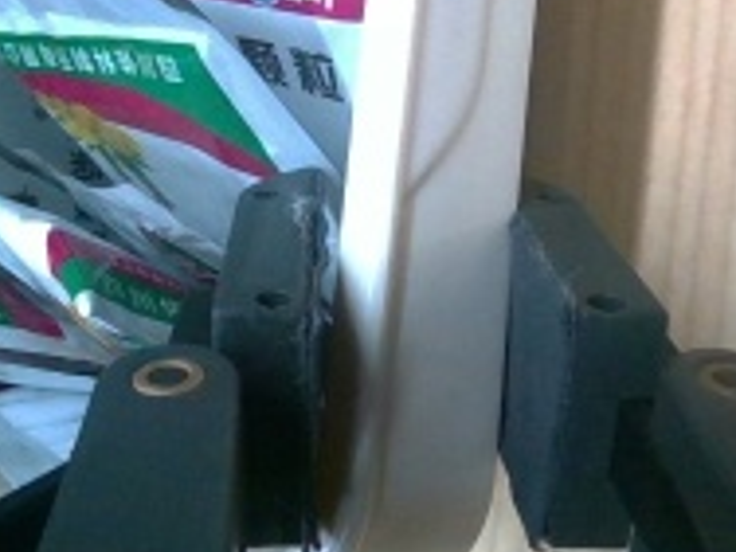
Question: Between pixel (295, 452) and pixel (730, 244), what's closest to the camera?
Answer: pixel (295, 452)

Question: Between pixel (460, 64) and pixel (636, 111), what's closest to the camera?
Answer: pixel (460, 64)

Question: How far from the camera would you say pixel (608, 330) is (centimeters)?
Answer: approximately 7.5 centimetres

Question: Tell me the distance from the viewpoint to pixel (479, 221). Use centimeters.
Answer: approximately 9.1 centimetres

Question: Guess how far pixel (373, 338) is from the lens. Use centimeters.
Answer: approximately 8.6 centimetres

Question: Can you estimate how far pixel (373, 338) is from pixel (479, 221) (centimeters)?
Answer: approximately 1.7 centimetres

Question: Could you work out the distance between pixel (295, 452) and pixel (460, 64) (centimeters)?
Answer: approximately 4.3 centimetres

